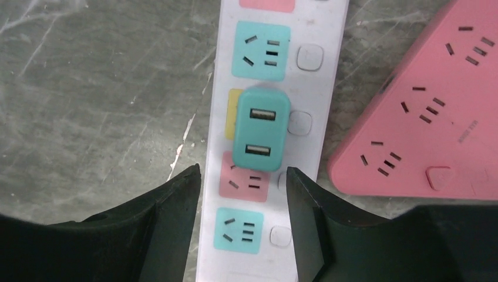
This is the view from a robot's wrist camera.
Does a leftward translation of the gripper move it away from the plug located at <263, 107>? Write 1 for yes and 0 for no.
1
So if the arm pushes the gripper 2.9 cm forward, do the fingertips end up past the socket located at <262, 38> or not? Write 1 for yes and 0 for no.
0
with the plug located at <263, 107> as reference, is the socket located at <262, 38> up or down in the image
Up.
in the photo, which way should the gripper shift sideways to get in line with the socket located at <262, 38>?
Right.
